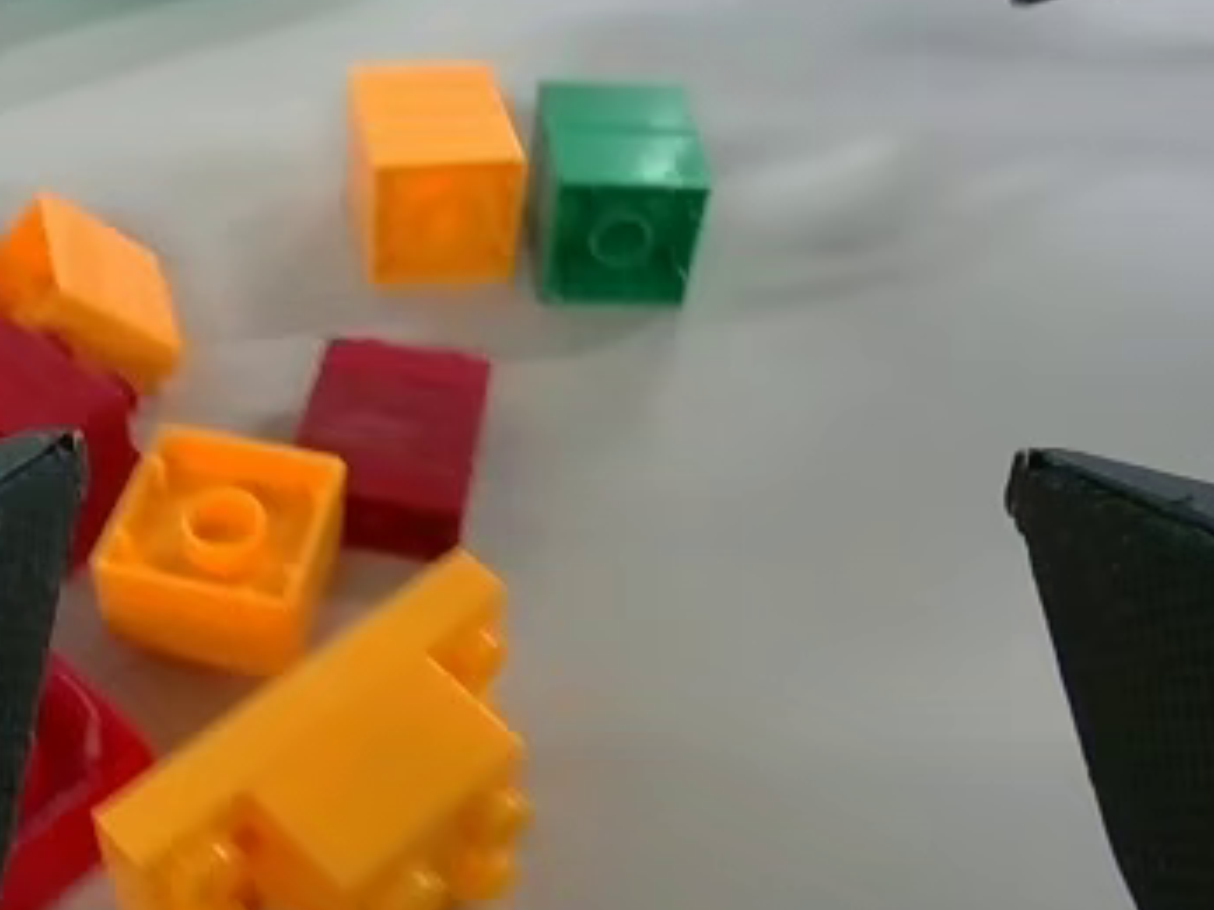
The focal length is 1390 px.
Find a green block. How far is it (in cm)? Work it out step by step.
Pixel: (617, 201)
Endpoints: (620, 85), (620, 302)
Size in pixels = 302 - 85 = 217 px
Real size ≈ 4.4 cm
Depth = focal length * real size / size in pixels = 1390 * 4.4 / 217 = 28.2 cm
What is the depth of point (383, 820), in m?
0.159
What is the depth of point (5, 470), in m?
0.088
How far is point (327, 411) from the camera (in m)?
0.234
